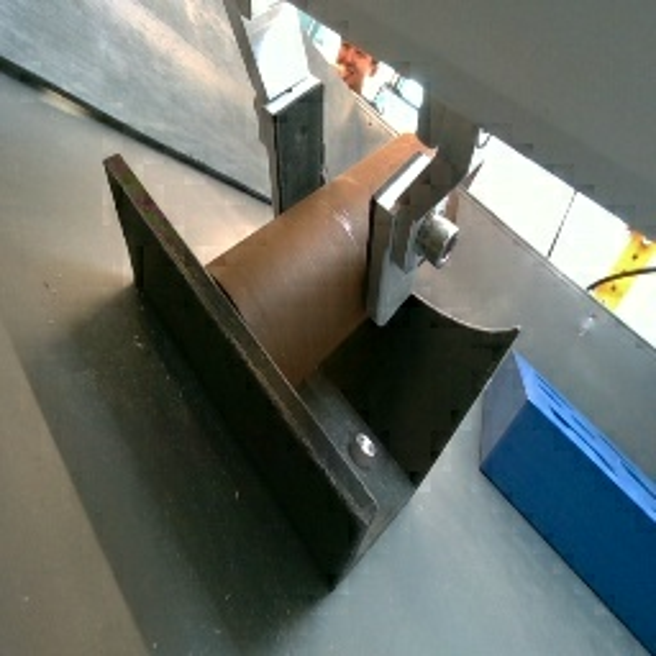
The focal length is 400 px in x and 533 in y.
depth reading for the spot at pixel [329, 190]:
13.6 cm
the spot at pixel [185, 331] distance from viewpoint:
13.3 cm
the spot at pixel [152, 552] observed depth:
9.2 cm
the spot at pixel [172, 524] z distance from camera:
10.0 cm
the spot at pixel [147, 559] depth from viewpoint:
9.0 cm
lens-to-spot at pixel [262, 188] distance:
41.9 cm
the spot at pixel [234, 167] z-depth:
38.4 cm
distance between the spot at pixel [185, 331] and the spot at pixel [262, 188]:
30.8 cm
